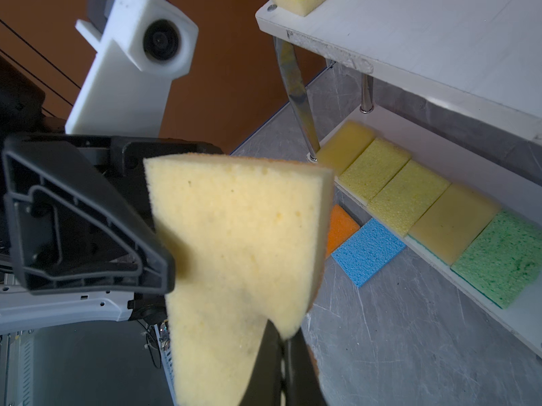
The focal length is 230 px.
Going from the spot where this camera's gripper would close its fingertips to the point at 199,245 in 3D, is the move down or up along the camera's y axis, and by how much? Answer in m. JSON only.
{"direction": "up", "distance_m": 0.032}

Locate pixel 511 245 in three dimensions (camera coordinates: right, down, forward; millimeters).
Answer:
(333, 55, 298)

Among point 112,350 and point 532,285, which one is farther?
point 112,350

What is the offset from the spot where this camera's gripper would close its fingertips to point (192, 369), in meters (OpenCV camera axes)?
(-0.040, 0.024, 0.013)

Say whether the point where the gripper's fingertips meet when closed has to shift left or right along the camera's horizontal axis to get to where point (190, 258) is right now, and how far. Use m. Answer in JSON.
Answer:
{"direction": "left", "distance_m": 0.036}

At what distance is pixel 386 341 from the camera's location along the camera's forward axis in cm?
37.5

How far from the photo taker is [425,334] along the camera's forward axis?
36.0 centimetres

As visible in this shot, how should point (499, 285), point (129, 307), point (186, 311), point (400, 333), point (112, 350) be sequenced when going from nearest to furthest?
point (186, 311) < point (499, 285) < point (400, 333) < point (129, 307) < point (112, 350)

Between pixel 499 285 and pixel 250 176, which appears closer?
pixel 250 176

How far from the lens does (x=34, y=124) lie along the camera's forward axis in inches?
6.37

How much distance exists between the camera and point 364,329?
394mm

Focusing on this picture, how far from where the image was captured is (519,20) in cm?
14.3

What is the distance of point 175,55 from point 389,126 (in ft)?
1.52

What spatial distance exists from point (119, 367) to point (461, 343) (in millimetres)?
674

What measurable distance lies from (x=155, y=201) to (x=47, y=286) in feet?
0.21

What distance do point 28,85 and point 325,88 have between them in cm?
67.3

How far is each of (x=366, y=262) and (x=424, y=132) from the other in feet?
0.88

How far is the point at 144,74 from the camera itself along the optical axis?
0.428ft

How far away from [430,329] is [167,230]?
0.44 m

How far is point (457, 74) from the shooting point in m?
0.14

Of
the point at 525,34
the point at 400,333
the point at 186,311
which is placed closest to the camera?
the point at 186,311

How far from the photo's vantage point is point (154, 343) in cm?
52.6

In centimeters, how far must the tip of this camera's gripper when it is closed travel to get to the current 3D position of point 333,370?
37.7

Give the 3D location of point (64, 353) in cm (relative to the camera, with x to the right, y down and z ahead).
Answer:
(-51.2, 35.1, 61.0)

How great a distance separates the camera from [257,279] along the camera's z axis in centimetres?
8.3

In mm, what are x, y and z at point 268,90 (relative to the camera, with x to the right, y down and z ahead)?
(-5, -323, 687)

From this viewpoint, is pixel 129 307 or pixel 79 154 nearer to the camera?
pixel 79 154
